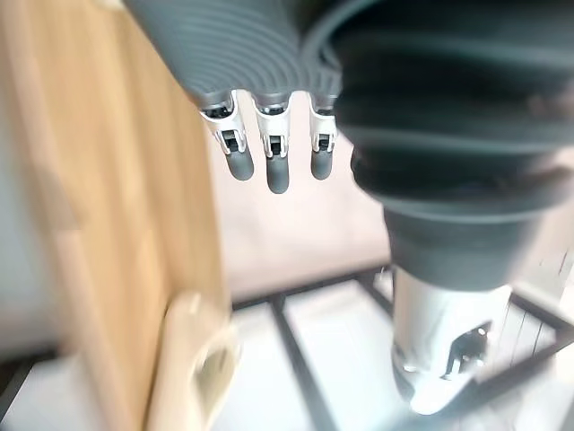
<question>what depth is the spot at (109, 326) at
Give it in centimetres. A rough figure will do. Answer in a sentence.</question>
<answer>The spot at (109, 326) appears at a camera distance of 15 cm.</answer>
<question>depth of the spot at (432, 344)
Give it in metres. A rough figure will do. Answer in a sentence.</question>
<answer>Seen from the camera, the spot at (432, 344) lies at a depth of 0.06 m.</answer>
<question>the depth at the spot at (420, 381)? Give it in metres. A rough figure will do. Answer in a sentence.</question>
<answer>From where the picture was taken, the spot at (420, 381) is about 0.07 m away.</answer>
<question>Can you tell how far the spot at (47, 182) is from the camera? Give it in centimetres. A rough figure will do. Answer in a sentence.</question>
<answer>The camera is separated from the spot at (47, 182) by 11 cm.</answer>
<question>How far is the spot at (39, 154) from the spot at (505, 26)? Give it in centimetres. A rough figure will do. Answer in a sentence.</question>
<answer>The straight-line distance between the spot at (39, 154) and the spot at (505, 26) is 15 cm.</answer>
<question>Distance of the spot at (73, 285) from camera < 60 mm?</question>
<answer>no</answer>
